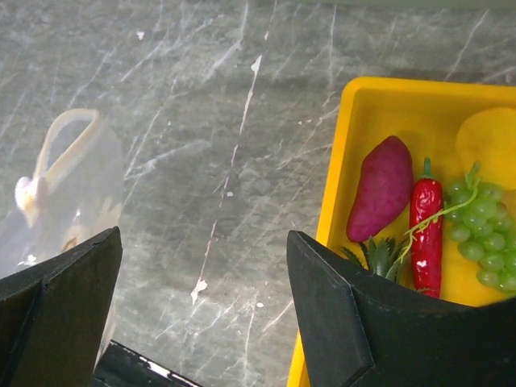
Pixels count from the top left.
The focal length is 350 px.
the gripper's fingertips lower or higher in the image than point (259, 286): higher
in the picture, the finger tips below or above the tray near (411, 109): below
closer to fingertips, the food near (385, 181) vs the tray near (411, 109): the food
